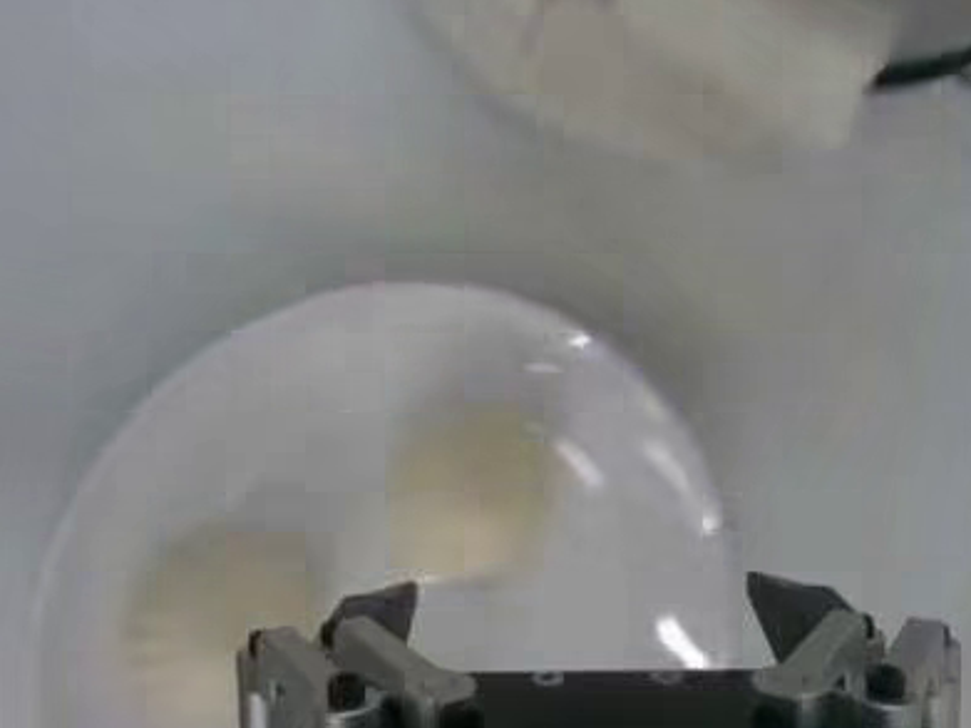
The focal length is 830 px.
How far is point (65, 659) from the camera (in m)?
0.339
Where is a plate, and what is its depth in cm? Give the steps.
Pixel: (98, 557)
Edges: (38, 668), (684, 425)
Apparent span = sqrt((684 - 38)^2 + (668 - 425)^2) = 690 px
True span: about 30.0 cm
Depth = focal length * true span / apparent span = 830 * 30.0 / 690 = 36.1 cm
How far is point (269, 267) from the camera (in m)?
0.366
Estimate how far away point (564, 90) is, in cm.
36.1
